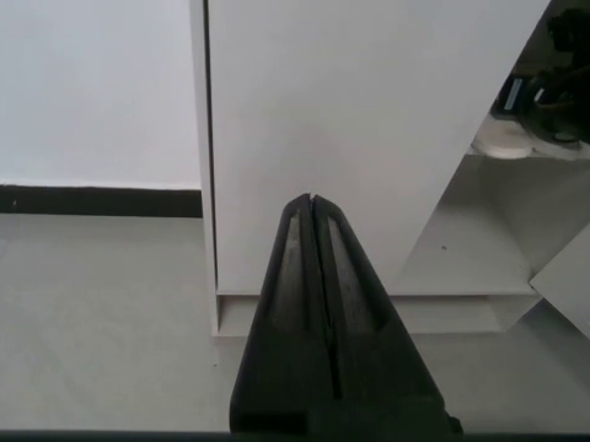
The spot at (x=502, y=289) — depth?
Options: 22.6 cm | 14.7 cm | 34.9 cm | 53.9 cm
53.9 cm
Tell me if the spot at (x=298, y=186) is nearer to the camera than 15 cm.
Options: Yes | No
No
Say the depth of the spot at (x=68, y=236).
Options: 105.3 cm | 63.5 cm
63.5 cm
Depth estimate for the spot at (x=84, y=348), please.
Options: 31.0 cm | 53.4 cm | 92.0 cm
53.4 cm
